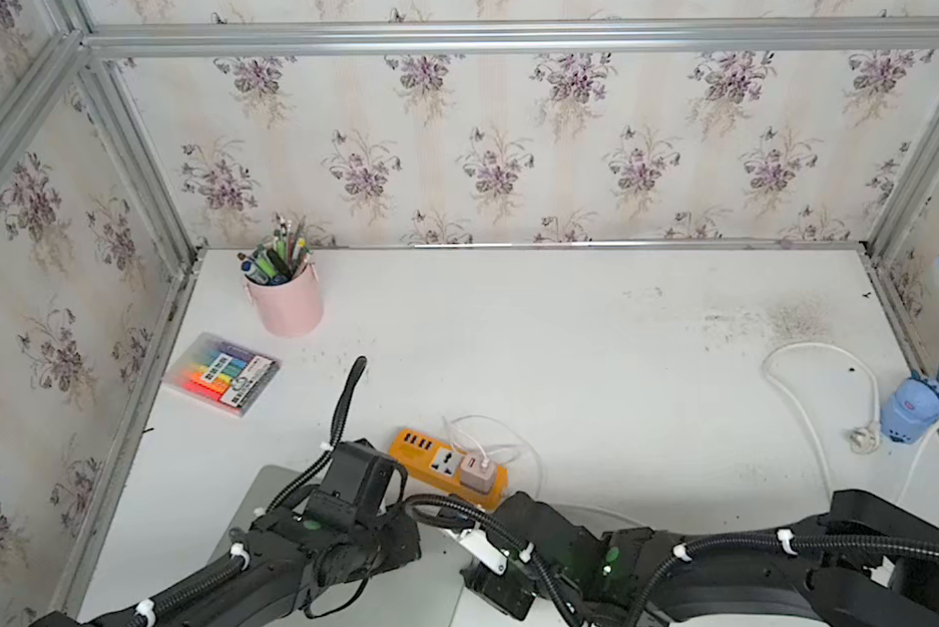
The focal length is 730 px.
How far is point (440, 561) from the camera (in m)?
0.880
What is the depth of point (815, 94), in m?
1.072
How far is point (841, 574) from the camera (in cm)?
46.9
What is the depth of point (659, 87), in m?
1.063
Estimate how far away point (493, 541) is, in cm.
66.6
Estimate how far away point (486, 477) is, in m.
0.879
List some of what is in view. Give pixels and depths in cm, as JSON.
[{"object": "pens in cup", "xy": [275, 265], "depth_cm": 102.2}, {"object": "pink pen cup", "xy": [295, 309], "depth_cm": 106.2}]
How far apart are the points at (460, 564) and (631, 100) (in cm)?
68.7
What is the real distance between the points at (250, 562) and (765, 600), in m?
0.382
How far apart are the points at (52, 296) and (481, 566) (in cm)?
63.7
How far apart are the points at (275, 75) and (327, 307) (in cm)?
34.6
